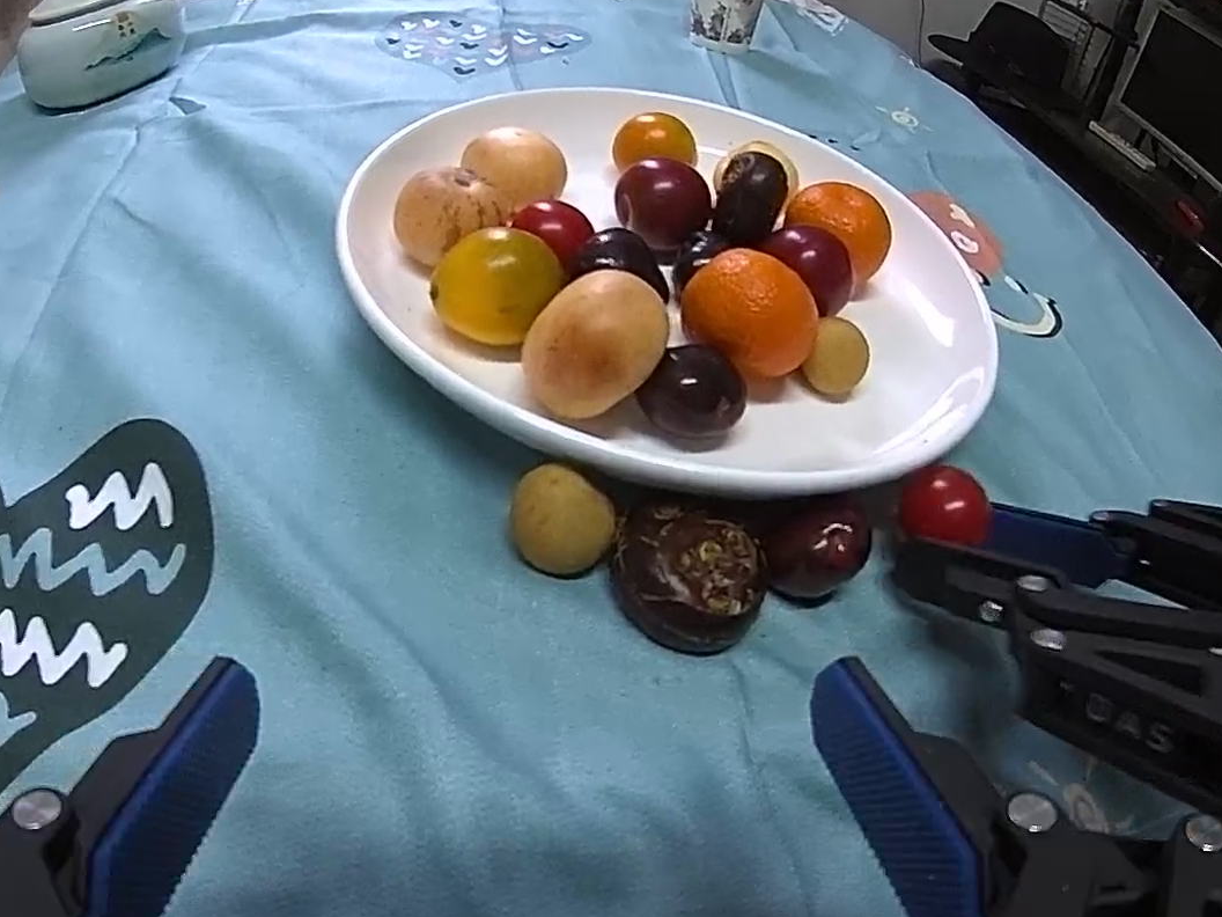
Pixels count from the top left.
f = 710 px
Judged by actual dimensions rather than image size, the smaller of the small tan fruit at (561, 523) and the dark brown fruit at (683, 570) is the small tan fruit.
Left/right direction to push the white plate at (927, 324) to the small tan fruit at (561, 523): left.
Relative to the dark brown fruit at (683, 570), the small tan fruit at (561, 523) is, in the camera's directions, 30 millimetres left, 11 millimetres up and 7 millimetres forward.
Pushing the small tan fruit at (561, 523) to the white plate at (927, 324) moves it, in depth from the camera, farther
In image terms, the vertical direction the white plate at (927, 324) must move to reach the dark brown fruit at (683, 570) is down.
